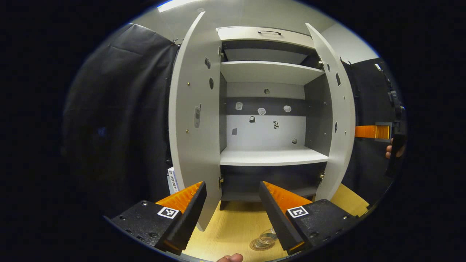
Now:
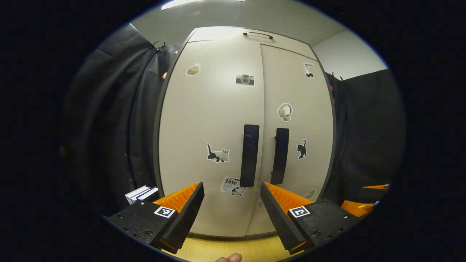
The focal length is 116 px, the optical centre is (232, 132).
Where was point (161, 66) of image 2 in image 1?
hidden
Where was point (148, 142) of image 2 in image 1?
hidden
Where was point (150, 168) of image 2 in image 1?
hidden
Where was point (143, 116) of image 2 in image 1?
hidden
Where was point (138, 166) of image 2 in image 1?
hidden
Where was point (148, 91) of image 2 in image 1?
hidden
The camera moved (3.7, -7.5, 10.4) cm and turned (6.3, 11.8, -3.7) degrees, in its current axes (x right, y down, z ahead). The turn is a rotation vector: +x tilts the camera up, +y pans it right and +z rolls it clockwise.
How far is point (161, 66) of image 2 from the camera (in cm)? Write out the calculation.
Same point in image 1: hidden, so can't triangulate
Depth ≈ 54.6 cm
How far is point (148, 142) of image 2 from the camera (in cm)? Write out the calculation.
Same point in image 1: hidden, so can't triangulate
Depth ≈ 55.6 cm
